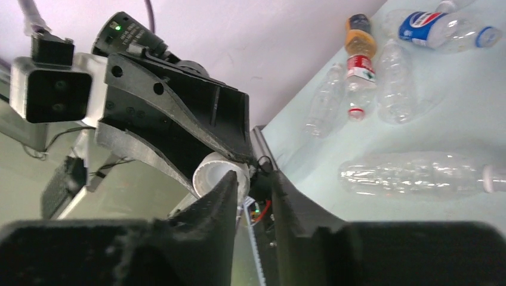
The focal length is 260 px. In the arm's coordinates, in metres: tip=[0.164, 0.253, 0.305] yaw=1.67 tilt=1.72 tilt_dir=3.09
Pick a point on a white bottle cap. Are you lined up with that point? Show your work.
White bottle cap: pixel (215, 166)
Where the gripper would land if lowered vertically: (253, 174)
Error right in the image ≈ -0.012 m
Error up in the image ≈ 0.001 m
Image right, in the arm's axes = (cos(yaw), sin(yaw)) = (cos(1.67), sin(1.67)) = (-0.099, 0.995)
Image up, in the arm's axes = (-sin(yaw), cos(yaw)) = (-0.995, -0.099)
Move = error right · image right + error up · image up = -0.012 · (-0.099, 0.995) + 0.001 · (-0.995, -0.099) = (0.000, -0.012) m
Goal = tip + move = (0.164, 0.253) + (0.000, -0.012) = (0.164, 0.241) m
Length of the move = √(0.000² + (-0.012)²) = 0.012 m
Lined up (within 0.02 m)? 0.012 < 0.02, so yes
